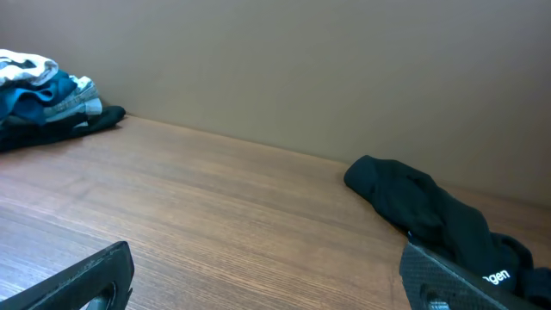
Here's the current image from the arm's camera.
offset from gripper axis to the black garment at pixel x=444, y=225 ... 222mm to the right and 163mm down
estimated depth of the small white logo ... 312mm
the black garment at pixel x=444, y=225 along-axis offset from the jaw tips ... 220mm
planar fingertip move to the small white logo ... 258mm to the right and 180mm down
